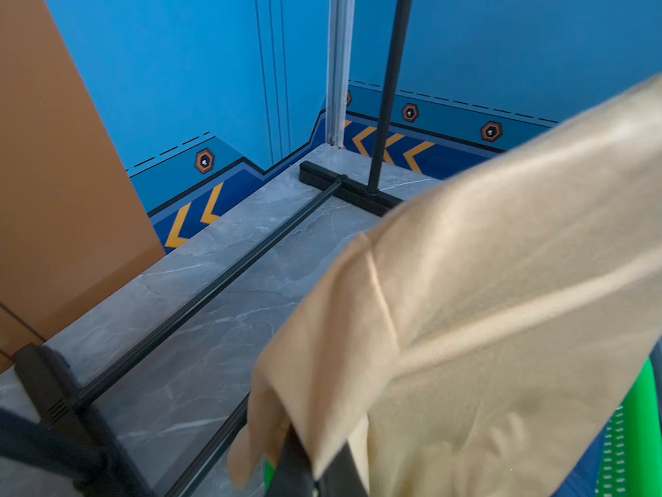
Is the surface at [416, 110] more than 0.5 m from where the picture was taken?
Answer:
yes
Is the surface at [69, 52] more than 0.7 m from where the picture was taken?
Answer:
no
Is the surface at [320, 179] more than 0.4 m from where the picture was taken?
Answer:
yes
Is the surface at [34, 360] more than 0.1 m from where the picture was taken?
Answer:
yes
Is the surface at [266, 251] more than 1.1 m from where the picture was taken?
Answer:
no
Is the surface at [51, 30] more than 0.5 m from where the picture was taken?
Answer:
no
